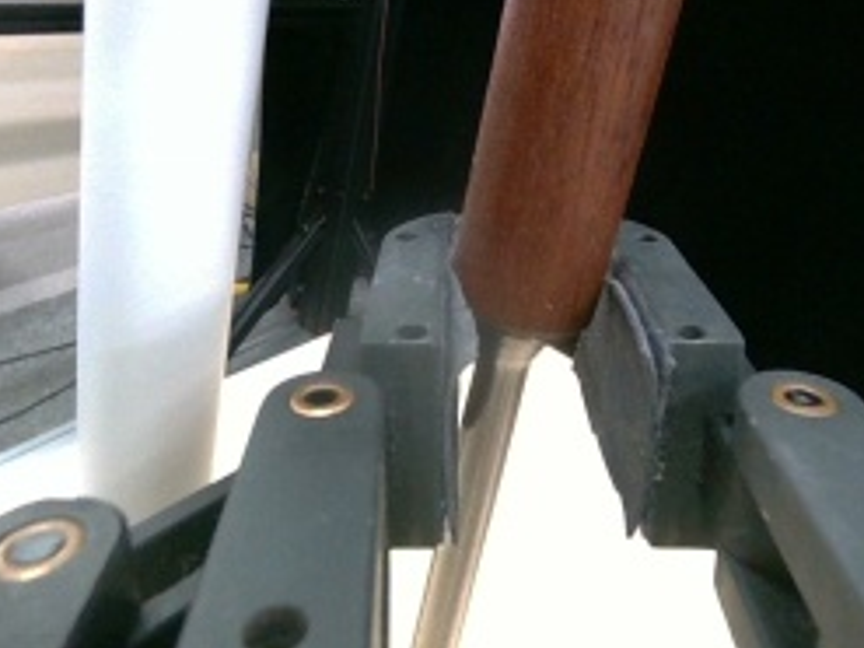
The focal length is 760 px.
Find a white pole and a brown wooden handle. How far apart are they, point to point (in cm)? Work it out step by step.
White pole: pixel (169, 145), depth ≈ 8.0 cm
Brown wooden handle: pixel (589, 75), depth ≈ 7.9 cm
Offset across the image ≈ 4.5 cm
Depth offset = 8.0 - 7.9 = 0.1 cm
Straight-line distance = √(offset across the image² + depth offset²) = √(4.5² + 0.1²) = 4.5 cm
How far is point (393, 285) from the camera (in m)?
0.090
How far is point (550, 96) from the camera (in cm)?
8.1
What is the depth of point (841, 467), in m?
0.063
